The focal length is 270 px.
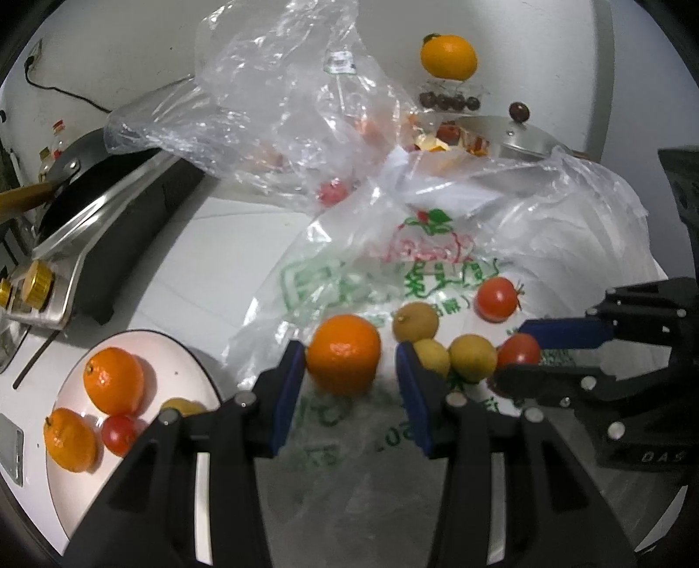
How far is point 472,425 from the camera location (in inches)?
2.44

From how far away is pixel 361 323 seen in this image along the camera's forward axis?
0.12m

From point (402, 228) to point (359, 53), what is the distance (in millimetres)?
210

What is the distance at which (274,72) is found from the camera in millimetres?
176

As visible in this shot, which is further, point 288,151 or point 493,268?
point 288,151

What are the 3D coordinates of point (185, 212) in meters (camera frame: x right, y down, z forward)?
(-0.218, -0.093, 0.304)

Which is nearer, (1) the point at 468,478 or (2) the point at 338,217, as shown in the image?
(1) the point at 468,478

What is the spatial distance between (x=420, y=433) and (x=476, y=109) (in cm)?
48.2

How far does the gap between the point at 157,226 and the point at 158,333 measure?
0.21m

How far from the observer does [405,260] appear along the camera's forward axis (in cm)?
17.3

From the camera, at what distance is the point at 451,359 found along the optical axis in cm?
12.6

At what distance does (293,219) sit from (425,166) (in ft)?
0.49

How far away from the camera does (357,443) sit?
0.11 metres

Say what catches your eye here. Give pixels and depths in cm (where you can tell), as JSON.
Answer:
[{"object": "flat printed plastic bag", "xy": [392, 271], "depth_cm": 17.5}, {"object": "pot lid", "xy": [520, 140], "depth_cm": 22.8}, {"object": "white plate", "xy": [184, 362], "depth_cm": 12.2}, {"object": "orange", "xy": [342, 352], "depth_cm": 11.2}, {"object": "crumpled clear bag", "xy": [297, 101]}, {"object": "pan", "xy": [89, 183]}]

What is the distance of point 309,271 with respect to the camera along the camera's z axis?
0.16m

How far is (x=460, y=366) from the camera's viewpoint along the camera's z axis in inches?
4.82

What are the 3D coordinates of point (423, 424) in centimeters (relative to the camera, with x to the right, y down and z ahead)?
(2.3, 4.4, 7.1)

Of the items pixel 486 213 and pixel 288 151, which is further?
pixel 288 151
